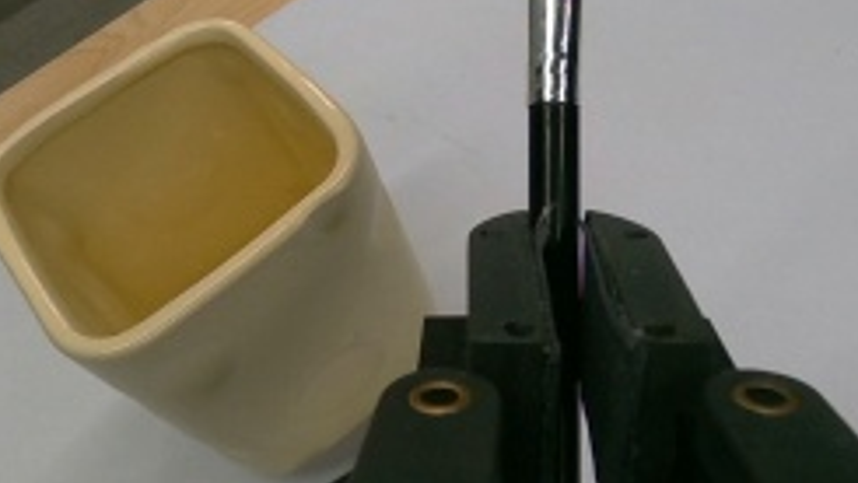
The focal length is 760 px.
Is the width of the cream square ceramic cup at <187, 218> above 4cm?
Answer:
yes
